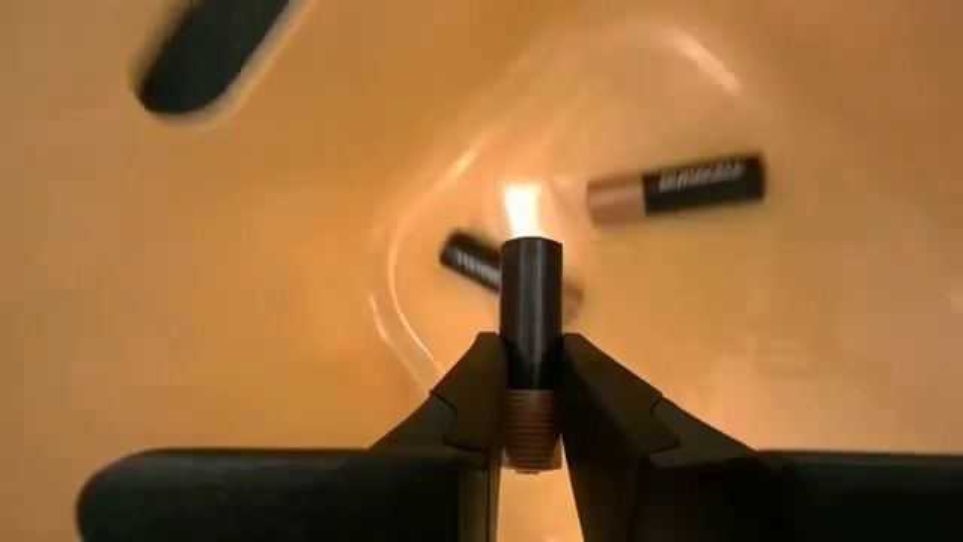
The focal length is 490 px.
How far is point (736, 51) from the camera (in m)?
0.15
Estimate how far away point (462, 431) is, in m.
0.06
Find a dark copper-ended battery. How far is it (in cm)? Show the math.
Position in the image: (713, 181)
Edge pixels: (585, 204), (765, 174)
Size in the image = sqrt((765 - 585)**2 + (204 - 174)**2) = 182 px
Physical size ~ 5.4 cm
Depth = focal length * physical size / size in the image = 490 * 5.4 / 182 = 14.5 cm
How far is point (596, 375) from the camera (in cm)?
8.2
